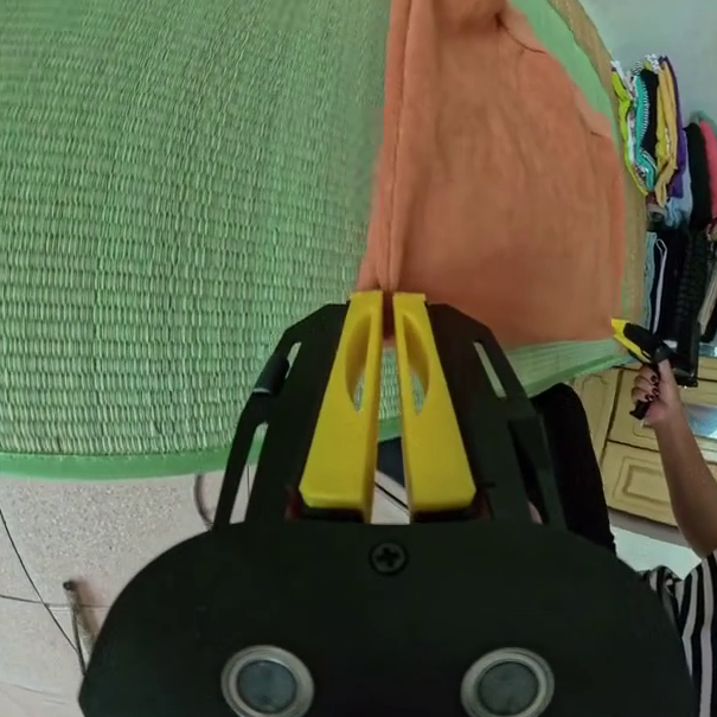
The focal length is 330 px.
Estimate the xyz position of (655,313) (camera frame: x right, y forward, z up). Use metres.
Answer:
(1.360, 1.149, 0.156)

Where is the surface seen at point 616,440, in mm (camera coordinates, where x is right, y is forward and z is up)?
(1647, 1759, -596)

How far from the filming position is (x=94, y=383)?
6.80 inches

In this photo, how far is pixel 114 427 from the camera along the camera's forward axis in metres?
0.181

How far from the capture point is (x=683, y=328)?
1.063 meters

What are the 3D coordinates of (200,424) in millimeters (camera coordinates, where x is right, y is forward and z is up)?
(-107, 215, -47)

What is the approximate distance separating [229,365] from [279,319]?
0.049m

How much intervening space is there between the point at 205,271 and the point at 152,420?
102 millimetres

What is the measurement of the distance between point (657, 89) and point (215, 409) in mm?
1606

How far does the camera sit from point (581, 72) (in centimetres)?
53.4

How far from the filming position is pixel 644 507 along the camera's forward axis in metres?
1.653

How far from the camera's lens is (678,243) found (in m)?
1.008

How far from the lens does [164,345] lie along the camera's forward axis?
196mm

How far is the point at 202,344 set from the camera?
21.1 centimetres

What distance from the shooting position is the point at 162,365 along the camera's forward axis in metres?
0.197
